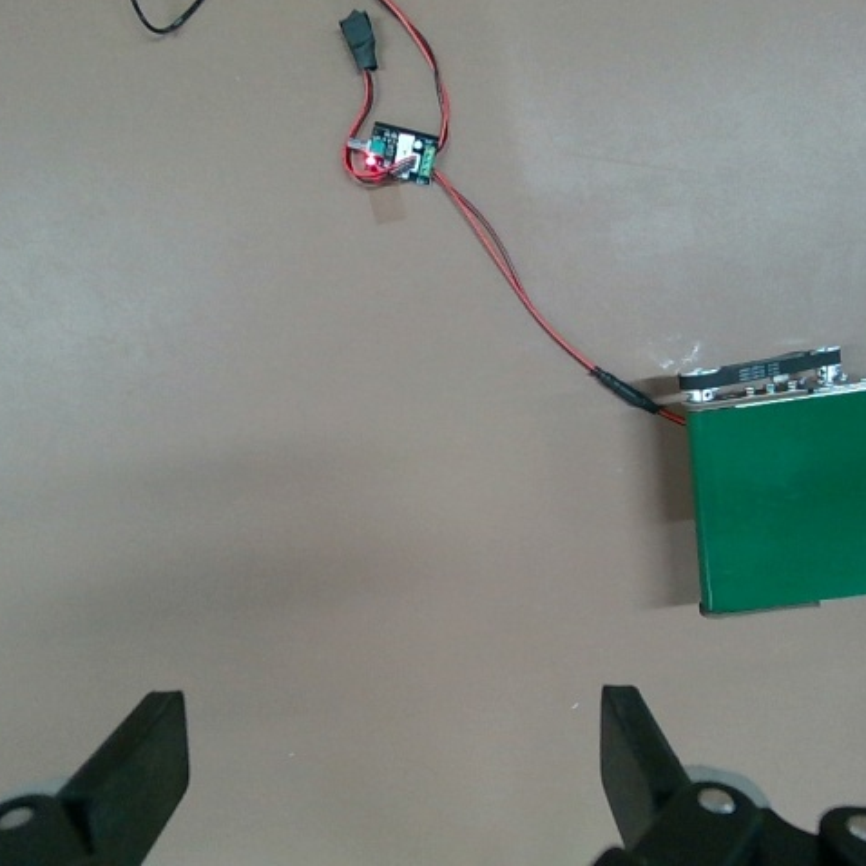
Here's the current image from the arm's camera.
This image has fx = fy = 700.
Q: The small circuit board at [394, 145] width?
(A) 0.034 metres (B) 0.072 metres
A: A
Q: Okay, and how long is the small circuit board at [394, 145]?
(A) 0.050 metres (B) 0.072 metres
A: A
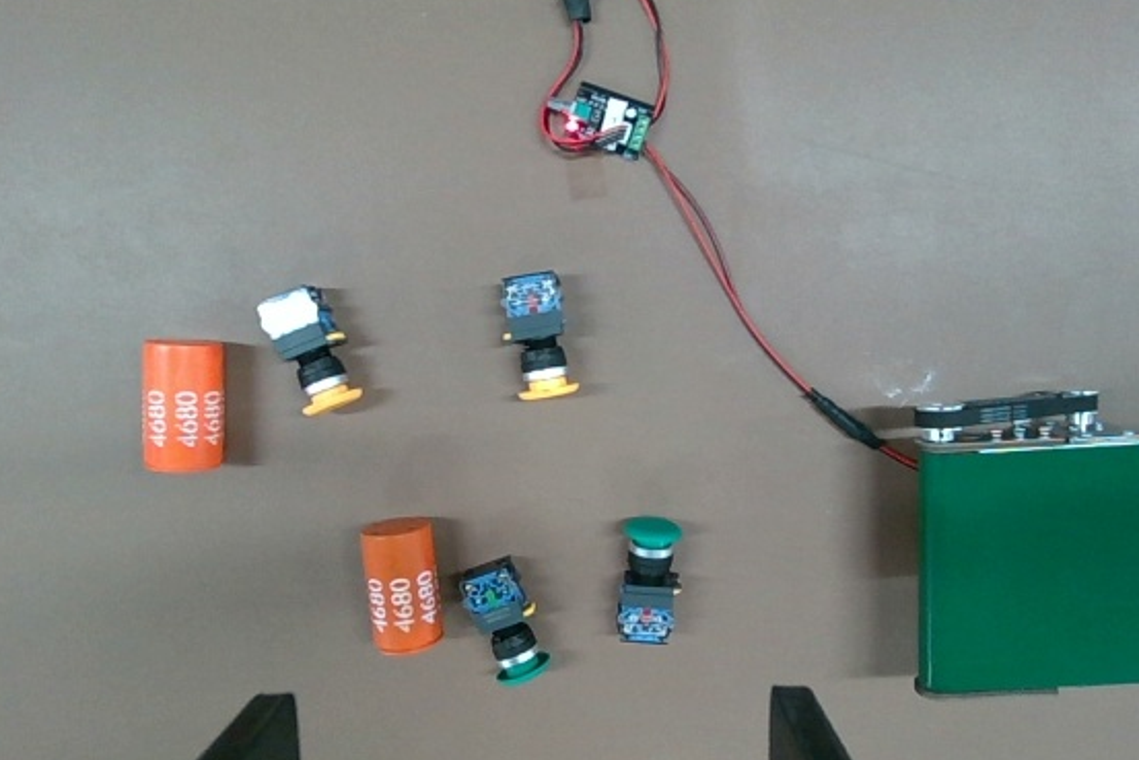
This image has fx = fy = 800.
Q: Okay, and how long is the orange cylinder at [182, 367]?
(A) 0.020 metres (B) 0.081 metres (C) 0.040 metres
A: B
